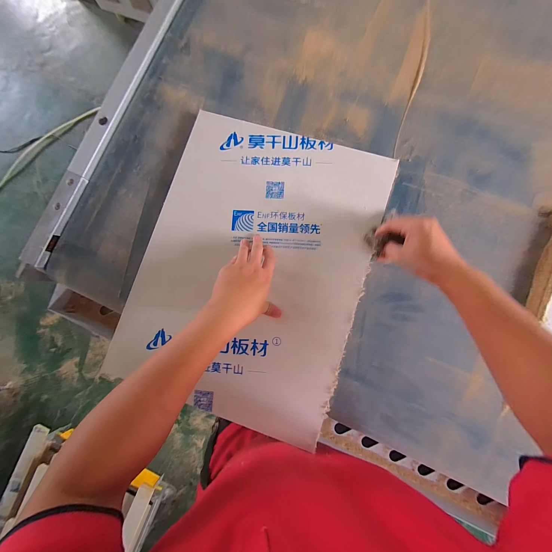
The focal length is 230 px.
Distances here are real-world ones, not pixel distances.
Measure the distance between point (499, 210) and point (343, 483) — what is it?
51.6 centimetres

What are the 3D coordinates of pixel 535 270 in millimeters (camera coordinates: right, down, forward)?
(458, -10, 412)

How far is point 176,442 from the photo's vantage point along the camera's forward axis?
1.341 metres

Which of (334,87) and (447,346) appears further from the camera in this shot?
(334,87)

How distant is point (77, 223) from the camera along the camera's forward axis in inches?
18.95

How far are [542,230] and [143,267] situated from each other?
2.415 ft

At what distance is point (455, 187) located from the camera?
437mm

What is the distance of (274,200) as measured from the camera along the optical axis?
44.4 centimetres

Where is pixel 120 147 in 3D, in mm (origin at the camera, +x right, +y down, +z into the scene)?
(-325, -268, 490)

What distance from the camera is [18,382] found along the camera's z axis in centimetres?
149.1

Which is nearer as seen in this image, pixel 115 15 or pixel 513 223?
pixel 513 223

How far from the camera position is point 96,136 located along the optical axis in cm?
48.8

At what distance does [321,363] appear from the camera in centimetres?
40.6

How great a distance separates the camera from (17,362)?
1479mm

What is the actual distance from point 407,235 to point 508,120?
35.7 centimetres

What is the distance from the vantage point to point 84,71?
156.3 cm

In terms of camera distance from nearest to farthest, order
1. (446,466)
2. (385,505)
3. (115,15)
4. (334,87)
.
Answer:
(385,505) < (446,466) < (334,87) < (115,15)

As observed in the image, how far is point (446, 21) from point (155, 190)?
685 mm

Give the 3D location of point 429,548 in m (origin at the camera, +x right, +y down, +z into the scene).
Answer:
(0.130, 0.230, 0.197)

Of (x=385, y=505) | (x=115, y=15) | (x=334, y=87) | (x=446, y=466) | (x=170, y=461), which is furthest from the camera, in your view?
(x=115, y=15)

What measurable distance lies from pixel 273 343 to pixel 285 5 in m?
0.702

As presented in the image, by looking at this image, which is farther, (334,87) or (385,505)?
(334,87)

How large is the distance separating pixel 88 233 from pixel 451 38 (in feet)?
2.737
